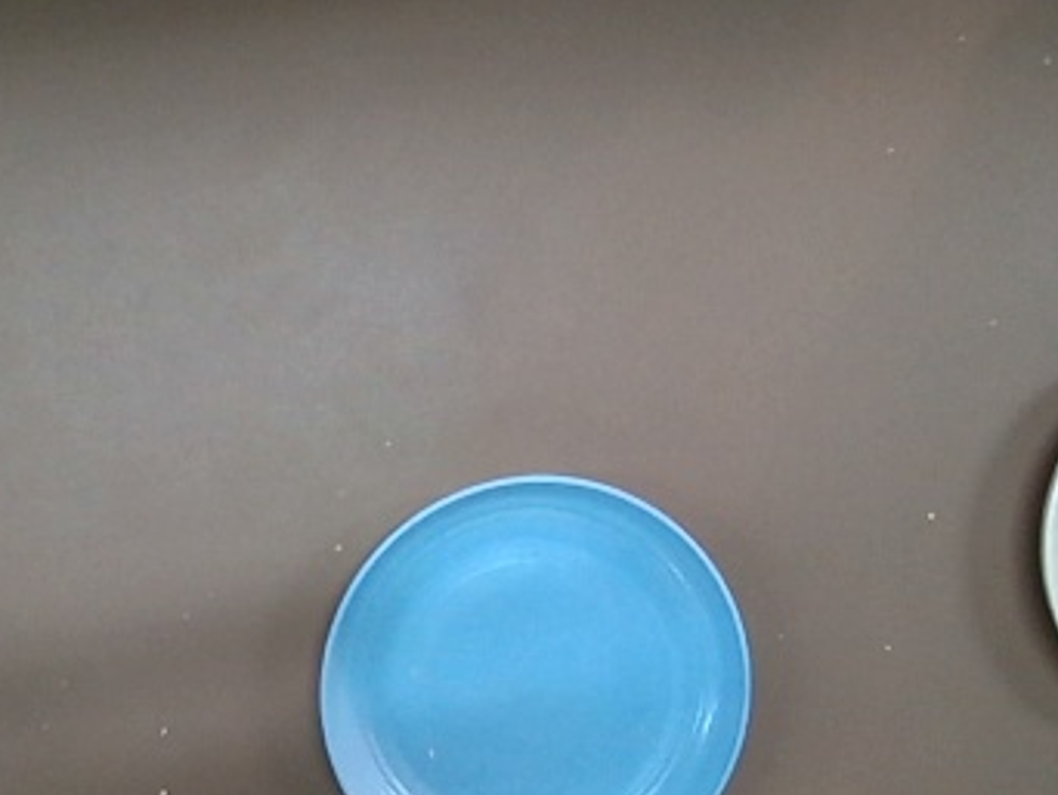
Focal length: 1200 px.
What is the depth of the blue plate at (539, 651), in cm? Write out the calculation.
Physical size ≈ 19.7 cm
Opposite edges: (323, 689), (750, 689)
Apparent size = 750 - 323 = 427 px
Distance = focal length · physical size / apparent size = 1200 · 19.7 / 427 = 55.4 cm
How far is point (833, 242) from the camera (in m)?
0.565
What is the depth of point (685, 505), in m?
0.570
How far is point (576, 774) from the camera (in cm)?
56.7
